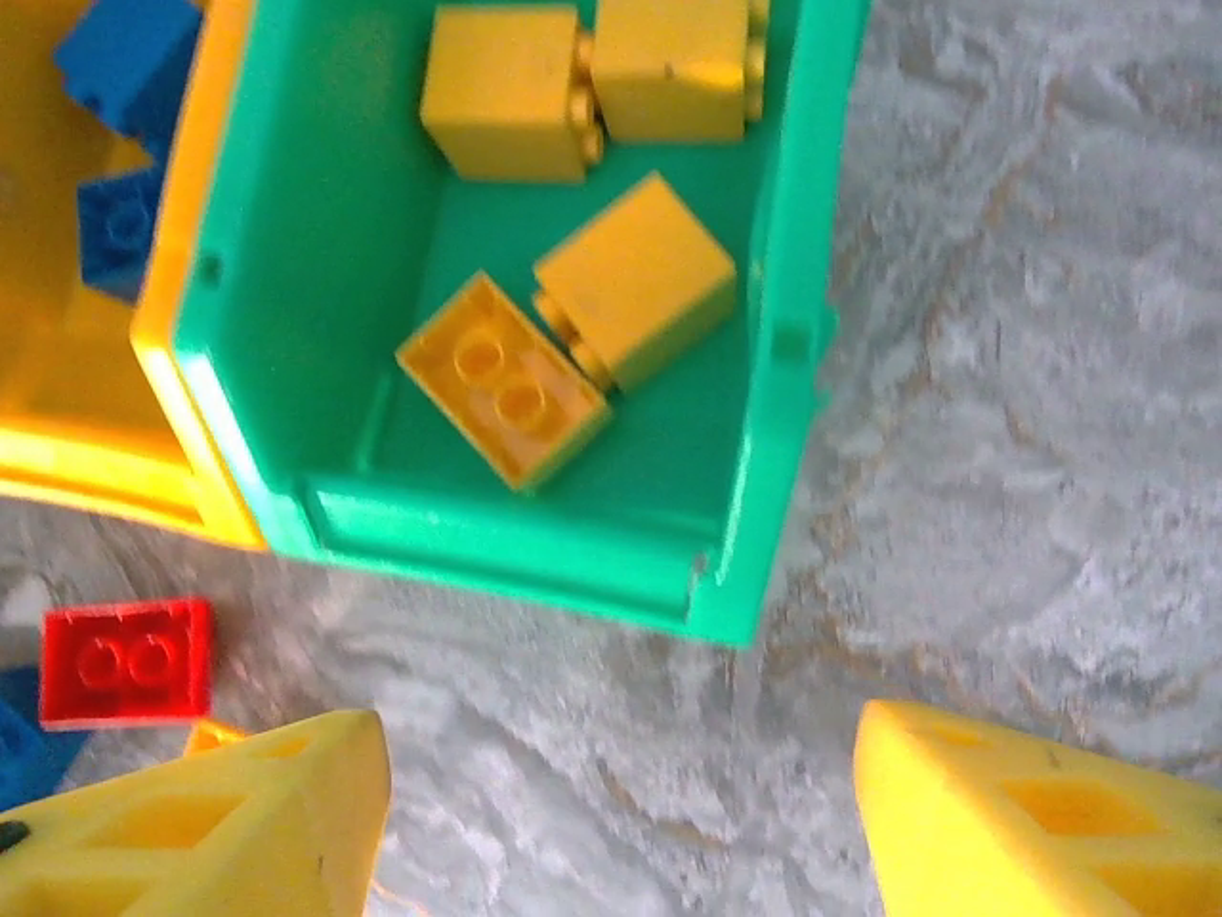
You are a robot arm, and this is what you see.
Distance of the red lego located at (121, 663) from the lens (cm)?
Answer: 20.3 cm
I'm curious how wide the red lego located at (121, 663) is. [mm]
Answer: 32 mm
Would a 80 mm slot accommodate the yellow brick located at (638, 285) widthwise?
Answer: Yep
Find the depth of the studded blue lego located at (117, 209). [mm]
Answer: 215 mm
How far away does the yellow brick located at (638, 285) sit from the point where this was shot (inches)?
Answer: 7.0 in
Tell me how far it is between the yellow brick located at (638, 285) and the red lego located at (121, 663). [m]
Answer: 0.173 m
